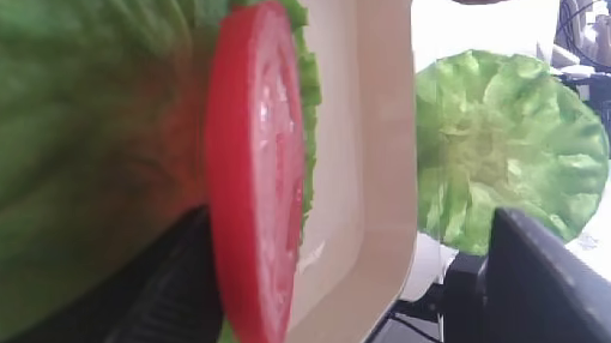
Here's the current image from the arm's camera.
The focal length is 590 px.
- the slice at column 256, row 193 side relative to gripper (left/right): left
